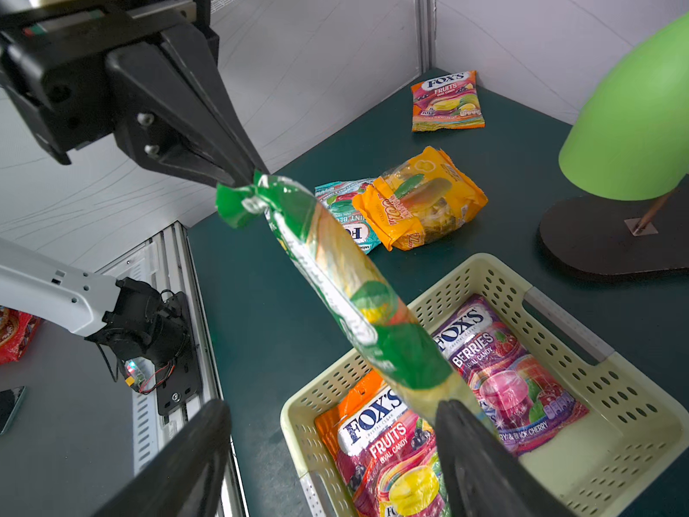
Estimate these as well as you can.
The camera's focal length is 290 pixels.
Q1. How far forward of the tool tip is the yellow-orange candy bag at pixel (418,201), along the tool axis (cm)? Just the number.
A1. 38.1

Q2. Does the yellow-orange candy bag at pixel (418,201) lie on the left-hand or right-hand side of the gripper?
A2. right

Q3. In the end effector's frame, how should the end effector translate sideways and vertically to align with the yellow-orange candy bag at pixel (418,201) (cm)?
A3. right: 14.0, down: 4.9

